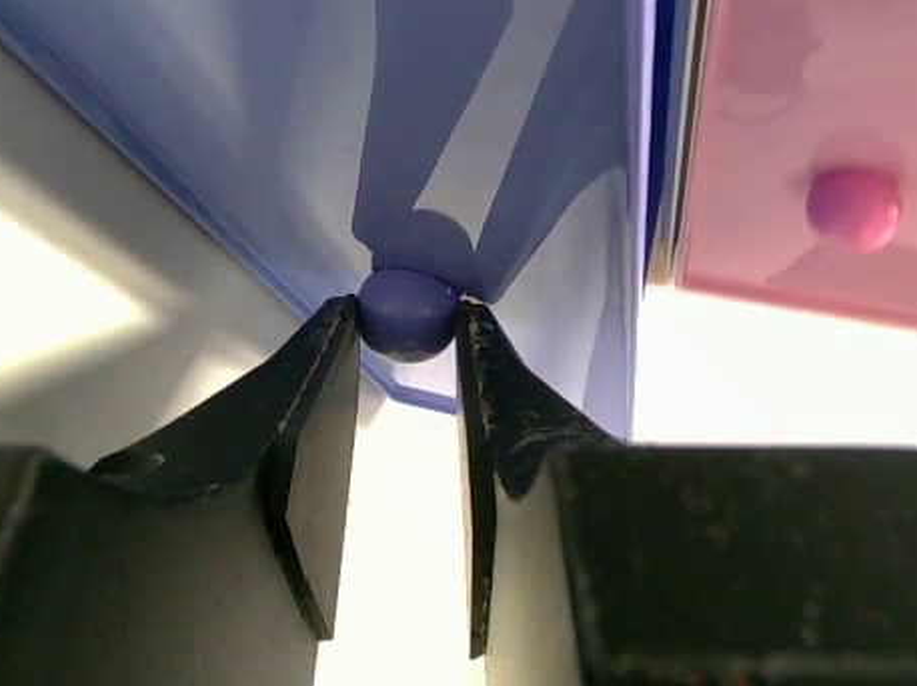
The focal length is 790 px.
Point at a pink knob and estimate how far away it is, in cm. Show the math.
Pixel: (853, 203)
Opposite edges: (853, 169), (853, 251)
Apparent size = 251 - 169 = 82 px
Actual size: about 1.9 cm
Depth = focal length * actual size / apparent size = 790 * 1.9 / 82 = 18.3 cm
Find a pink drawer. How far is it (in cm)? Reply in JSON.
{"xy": [893, 153], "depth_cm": 16.1}
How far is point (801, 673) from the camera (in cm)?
2.9
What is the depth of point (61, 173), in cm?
11.0
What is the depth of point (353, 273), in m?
0.155
